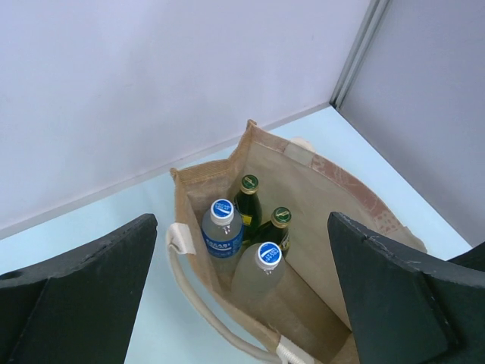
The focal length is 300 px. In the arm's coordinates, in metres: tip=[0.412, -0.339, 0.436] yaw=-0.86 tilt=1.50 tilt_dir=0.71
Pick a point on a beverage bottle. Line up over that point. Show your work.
Beverage bottle: pixel (260, 269)
Spot straight below the gripper: (228, 304)
Offset right in the image ≈ 0.039 m
Offset up in the image ≈ 0.056 m
Image right, in the arm's axes = (cos(yaw), sin(yaw)) = (cos(-0.86), sin(-0.86)) = (0.652, -0.758)
Image up, in the arm's axes = (-sin(yaw), cos(yaw)) = (0.758, 0.652)
Move = offset right × image right + offset up × image up = 0.039 × (0.652, -0.758) + 0.056 × (0.758, 0.652) = (0.068, 0.007) m
Target = tip + move = (0.412, -0.339) + (0.068, 0.007) = (0.480, -0.332) m
Length of the move = √(0.068² + 0.007²) = 0.068 m
Already lined up (within 0.02 m)? 0.068 ≥ 0.02, so no
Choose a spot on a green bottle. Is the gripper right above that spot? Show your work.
Green bottle: pixel (246, 200)
Spot straight below the gripper: (228, 304)
Offset right in the image ≈ 0.025 m
Offset up in the image ≈ 0.176 m
Image right, in the arm's axes = (cos(yaw), sin(yaw)) = (cos(-0.86), sin(-0.86)) = (0.652, -0.758)
Image up, in the arm's axes = (-sin(yaw), cos(yaw)) = (0.758, 0.652)
Move = offset right × image right + offset up × image up = 0.025 × (0.652, -0.758) + 0.176 × (0.758, 0.652) = (0.150, 0.096) m
Target = tip + move = (0.412, -0.339) + (0.150, 0.096) = (0.562, -0.243) m
Length of the move = √(0.150² + 0.096²) = 0.178 m
Lined up (within 0.02 m)? 0.178 ≥ 0.02, so no
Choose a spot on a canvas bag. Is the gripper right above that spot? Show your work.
Canvas bag: pixel (305, 329)
Spot straight below the gripper: (228, 304)
Offset right in the image ≈ 0.139 m
Offset up in the image ≈ 0.016 m (as if seen from straight overhead; perspective puts the point's pixel below the landing spot)
Image right, in the arm's axes = (cos(yaw), sin(yaw)) = (cos(-0.86), sin(-0.86)) = (0.652, -0.758)
Image up, in the arm's axes = (-sin(yaw), cos(yaw)) = (0.758, 0.652)
Move = offset right × image right + offset up × image up = 0.139 × (0.652, -0.758) + 0.016 × (0.758, 0.652) = (0.103, -0.095) m
Target = tip + move = (0.412, -0.339) + (0.103, -0.095) = (0.515, -0.434) m
Length of the move = √(0.103² + (-0.095)²) = 0.140 m
Lined up (within 0.02 m)? 0.140 ≥ 0.02, so no
